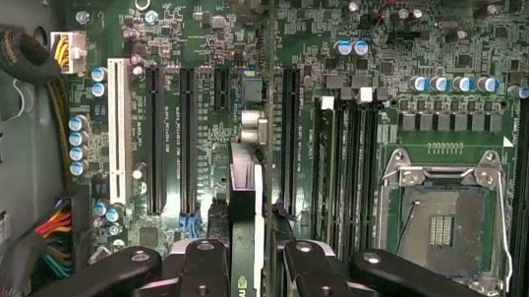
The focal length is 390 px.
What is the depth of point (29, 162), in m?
0.21
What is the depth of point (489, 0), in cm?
20.2
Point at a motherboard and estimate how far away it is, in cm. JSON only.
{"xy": [382, 121], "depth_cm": 23.4}
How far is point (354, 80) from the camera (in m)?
0.23
